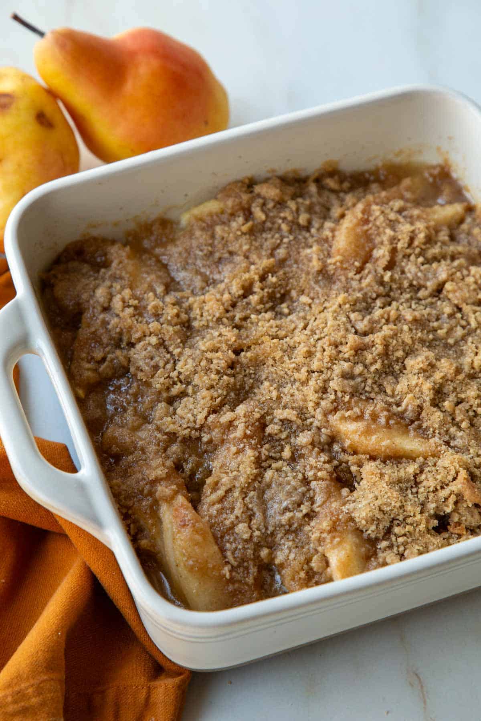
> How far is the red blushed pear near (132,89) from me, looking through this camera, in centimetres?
54.2 centimeters.
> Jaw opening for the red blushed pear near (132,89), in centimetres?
6.6 centimeters.
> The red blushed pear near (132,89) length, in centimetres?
9.6 centimeters.
